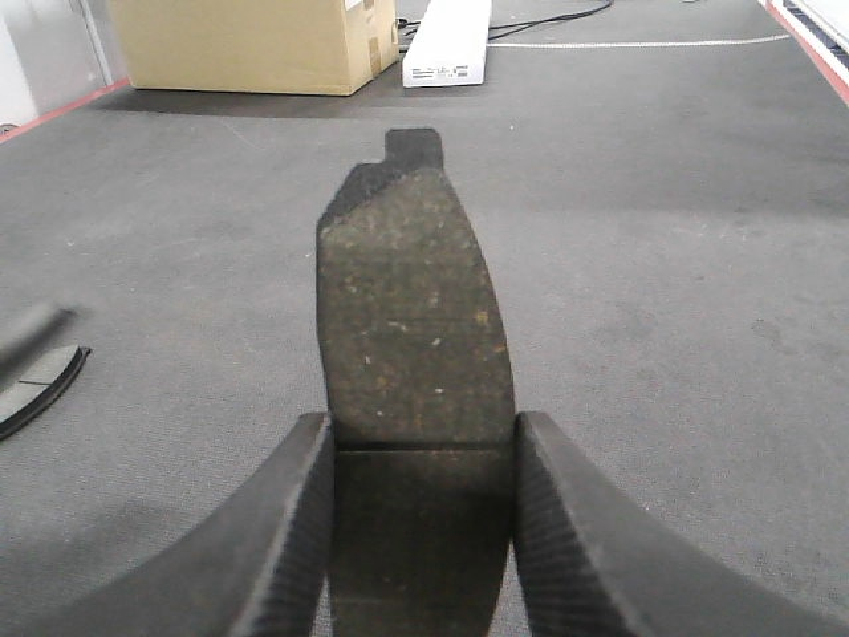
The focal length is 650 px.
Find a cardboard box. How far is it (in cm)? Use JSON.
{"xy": [320, 47], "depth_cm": 110.7}
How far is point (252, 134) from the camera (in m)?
1.007
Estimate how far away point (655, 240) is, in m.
0.650
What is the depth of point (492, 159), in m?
0.858
